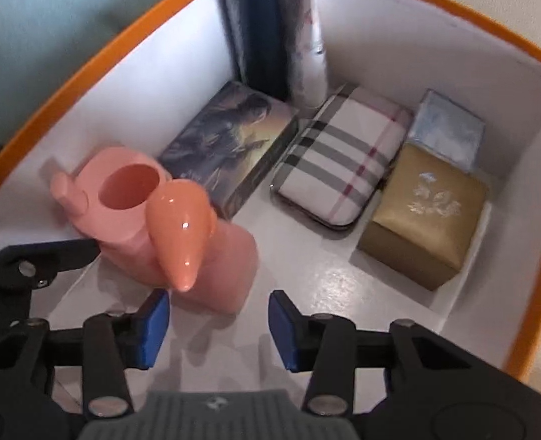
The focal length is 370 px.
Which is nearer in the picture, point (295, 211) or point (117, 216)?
point (117, 216)

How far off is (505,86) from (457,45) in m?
0.035

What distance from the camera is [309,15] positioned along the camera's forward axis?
0.179 meters

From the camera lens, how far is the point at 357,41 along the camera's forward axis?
0.207m

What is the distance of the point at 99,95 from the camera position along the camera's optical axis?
0.163 metres

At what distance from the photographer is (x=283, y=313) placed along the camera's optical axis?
11.0 cm

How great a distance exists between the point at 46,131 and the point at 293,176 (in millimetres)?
135

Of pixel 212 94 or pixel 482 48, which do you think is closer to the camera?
pixel 482 48

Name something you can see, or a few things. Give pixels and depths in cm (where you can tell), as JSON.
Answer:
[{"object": "pale box", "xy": [449, 128], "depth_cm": 19.3}, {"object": "pink pump bottle", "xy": [215, 263]}, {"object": "picture box", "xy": [231, 142], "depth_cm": 22.2}, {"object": "plaid case", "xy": [344, 166], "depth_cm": 21.1}, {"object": "gold box", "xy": [425, 217], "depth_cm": 17.4}, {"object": "pink holder", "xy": [121, 198]}]

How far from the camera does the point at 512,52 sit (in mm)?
146

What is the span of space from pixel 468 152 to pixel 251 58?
0.143 meters

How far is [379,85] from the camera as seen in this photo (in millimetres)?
228

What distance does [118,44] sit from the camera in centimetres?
15.7

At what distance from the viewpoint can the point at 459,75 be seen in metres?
0.181

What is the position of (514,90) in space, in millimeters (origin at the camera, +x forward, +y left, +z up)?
(162, -135, 67)

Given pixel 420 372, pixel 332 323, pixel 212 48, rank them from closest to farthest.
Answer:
pixel 420 372
pixel 332 323
pixel 212 48

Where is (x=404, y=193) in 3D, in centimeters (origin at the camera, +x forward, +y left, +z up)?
(18.0, -6.8, 1.3)

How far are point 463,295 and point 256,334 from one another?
0.394 ft
